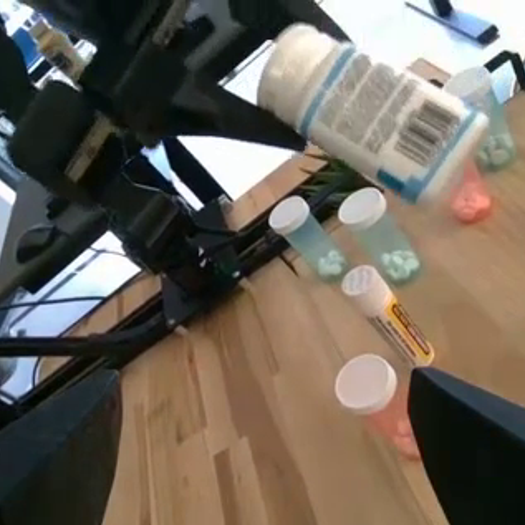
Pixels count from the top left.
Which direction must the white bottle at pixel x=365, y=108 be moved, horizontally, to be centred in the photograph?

left

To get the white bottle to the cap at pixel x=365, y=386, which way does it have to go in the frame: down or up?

down

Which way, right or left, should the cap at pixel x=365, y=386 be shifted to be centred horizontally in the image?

left

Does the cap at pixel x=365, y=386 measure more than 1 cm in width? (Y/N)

Y

